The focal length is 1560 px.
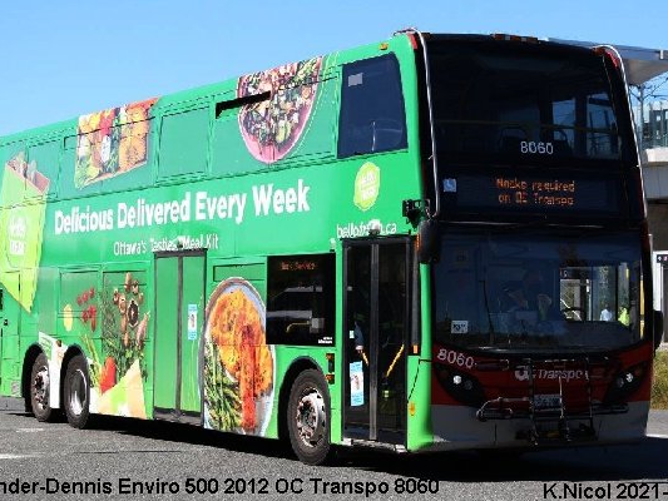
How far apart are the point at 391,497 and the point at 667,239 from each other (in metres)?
61.5

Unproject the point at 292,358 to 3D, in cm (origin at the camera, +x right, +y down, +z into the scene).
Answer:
(-41, 109, 1562)

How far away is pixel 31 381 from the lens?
72.0ft

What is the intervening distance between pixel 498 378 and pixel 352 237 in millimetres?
2061

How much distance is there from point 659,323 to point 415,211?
2791 mm

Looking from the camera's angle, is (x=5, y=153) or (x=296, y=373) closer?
(x=296, y=373)

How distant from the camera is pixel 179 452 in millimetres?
16795

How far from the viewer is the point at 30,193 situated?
2235cm

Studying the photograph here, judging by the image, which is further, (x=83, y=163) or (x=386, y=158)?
(x=83, y=163)

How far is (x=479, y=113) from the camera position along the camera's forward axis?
1398 cm

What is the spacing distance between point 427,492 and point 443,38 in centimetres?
414

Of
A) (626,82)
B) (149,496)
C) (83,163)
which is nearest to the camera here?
(149,496)

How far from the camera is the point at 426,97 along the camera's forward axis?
13751 mm

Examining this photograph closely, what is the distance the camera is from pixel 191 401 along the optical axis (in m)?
17.7

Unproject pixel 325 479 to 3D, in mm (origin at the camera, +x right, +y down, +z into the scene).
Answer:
(-78, 2033, 13844)

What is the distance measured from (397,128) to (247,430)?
13.7 feet

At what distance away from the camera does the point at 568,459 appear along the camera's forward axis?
644 inches

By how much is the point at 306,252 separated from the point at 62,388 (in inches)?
264

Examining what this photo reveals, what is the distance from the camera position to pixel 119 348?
63.9ft

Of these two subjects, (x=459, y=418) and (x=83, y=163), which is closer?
(x=459, y=418)

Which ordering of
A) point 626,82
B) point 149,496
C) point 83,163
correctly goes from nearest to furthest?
point 149,496
point 626,82
point 83,163

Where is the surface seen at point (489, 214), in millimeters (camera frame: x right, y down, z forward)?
(1376, -316, 13799)

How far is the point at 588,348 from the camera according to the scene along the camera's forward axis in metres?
14.2
